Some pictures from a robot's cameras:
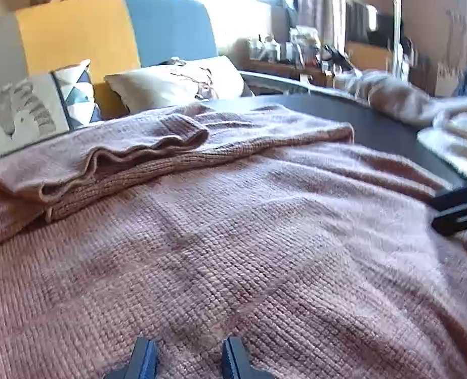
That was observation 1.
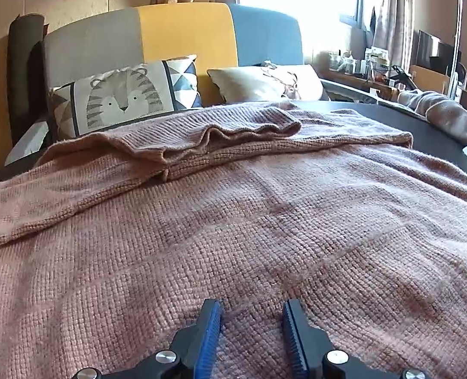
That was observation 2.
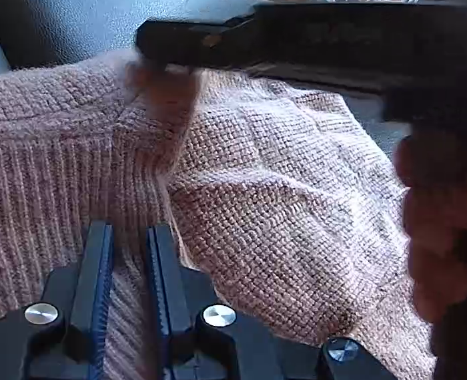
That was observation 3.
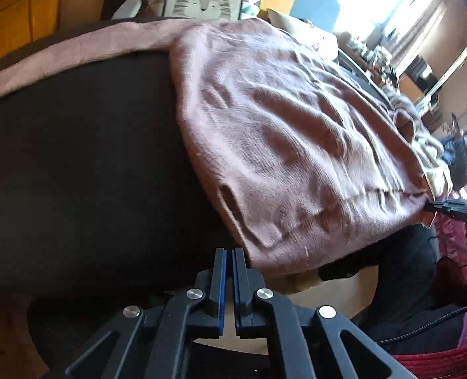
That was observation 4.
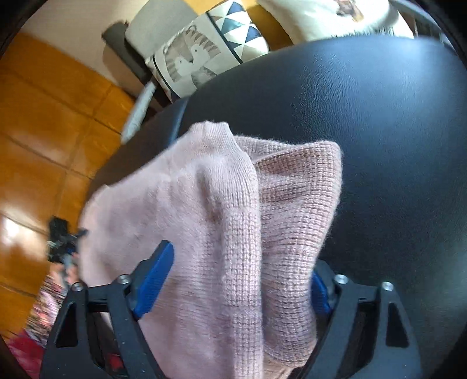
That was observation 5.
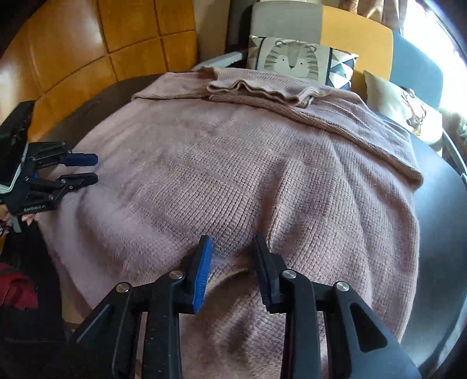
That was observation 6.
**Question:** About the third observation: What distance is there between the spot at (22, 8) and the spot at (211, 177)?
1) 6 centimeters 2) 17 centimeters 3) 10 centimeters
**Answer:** 2

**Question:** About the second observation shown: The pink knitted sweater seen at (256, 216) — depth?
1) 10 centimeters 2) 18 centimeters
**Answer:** 2

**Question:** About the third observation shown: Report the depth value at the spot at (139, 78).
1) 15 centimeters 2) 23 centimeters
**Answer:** 1

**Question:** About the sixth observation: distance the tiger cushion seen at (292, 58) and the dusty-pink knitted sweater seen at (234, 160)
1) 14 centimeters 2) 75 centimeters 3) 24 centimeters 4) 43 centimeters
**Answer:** 2

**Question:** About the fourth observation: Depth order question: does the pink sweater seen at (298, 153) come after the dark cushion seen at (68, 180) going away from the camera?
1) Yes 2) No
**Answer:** 1

